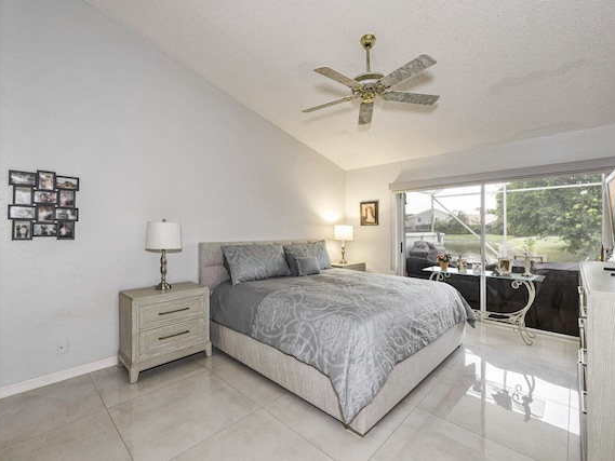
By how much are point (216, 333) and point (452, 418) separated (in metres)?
2.19

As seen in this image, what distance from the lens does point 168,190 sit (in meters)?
3.11

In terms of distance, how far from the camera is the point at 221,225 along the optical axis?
3591mm

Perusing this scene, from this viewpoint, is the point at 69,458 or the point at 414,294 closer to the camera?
the point at 69,458

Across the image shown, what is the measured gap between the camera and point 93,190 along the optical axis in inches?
103

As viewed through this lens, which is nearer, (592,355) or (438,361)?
(592,355)

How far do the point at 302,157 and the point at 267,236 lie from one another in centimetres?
147

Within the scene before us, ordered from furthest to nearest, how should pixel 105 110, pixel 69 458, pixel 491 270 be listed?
pixel 491 270
pixel 105 110
pixel 69 458

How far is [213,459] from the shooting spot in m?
1.62

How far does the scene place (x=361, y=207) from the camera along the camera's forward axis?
5.33 metres

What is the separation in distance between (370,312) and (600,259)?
116 inches

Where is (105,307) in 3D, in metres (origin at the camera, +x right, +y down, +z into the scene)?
(-1.91, 0.72, 2.69)

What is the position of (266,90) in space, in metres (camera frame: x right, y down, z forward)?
(-0.50, -1.69, 3.48)

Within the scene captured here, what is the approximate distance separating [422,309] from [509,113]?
2.42 m

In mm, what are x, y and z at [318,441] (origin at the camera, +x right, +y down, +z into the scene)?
(63, 1286, 1782)

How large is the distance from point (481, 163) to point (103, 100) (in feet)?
14.8

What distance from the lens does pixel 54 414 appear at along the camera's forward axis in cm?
198

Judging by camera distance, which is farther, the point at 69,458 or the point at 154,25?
the point at 154,25

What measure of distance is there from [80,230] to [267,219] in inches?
85.9

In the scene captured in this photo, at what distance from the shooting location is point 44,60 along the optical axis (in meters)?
2.37

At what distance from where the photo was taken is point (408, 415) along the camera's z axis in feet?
6.74

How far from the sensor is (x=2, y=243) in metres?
2.19

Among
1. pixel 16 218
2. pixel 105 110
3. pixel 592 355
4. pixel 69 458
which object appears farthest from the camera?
pixel 105 110
